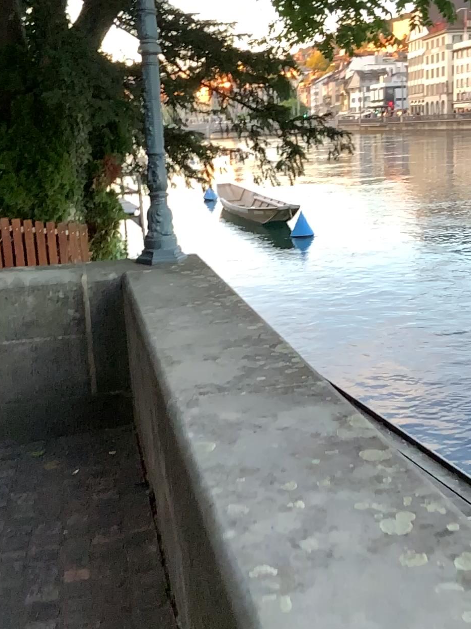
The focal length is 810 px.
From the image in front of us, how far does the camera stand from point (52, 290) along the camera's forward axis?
390 centimetres

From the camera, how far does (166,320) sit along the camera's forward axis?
2904 millimetres

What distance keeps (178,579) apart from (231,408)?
42 cm

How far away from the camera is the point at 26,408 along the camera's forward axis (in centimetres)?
397

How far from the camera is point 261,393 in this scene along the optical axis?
2.10 metres

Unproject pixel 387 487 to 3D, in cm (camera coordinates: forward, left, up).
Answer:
(152, -28, -32)

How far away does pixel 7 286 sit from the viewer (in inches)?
152

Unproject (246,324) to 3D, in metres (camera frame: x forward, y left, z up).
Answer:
(2.82, -0.04, -0.03)

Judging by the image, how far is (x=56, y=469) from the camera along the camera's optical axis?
3634 millimetres

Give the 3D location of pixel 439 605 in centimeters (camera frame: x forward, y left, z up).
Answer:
(115, -29, -41)

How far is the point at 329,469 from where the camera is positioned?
1.62 meters

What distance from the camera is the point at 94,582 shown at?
265 centimetres

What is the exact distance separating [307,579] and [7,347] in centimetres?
292

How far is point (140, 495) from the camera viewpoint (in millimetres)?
3226
